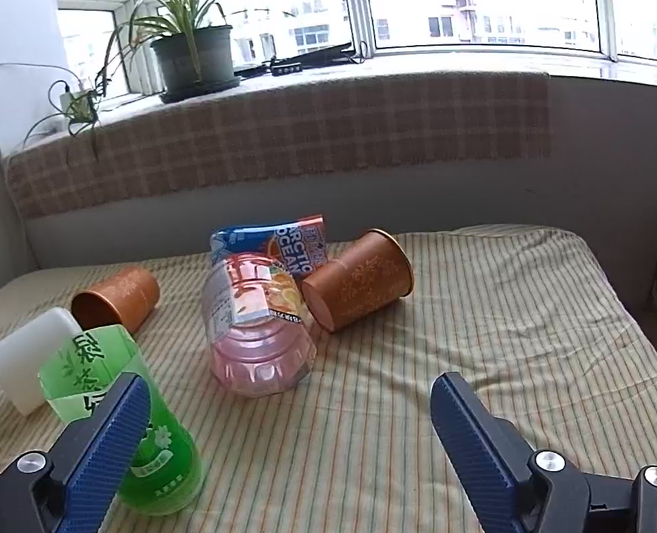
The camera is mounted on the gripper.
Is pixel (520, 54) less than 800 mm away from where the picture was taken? no
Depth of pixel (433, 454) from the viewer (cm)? around 24.6 cm
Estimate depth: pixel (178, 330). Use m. around 0.396 m
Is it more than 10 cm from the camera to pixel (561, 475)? no
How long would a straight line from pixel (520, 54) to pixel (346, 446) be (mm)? around 1308 mm
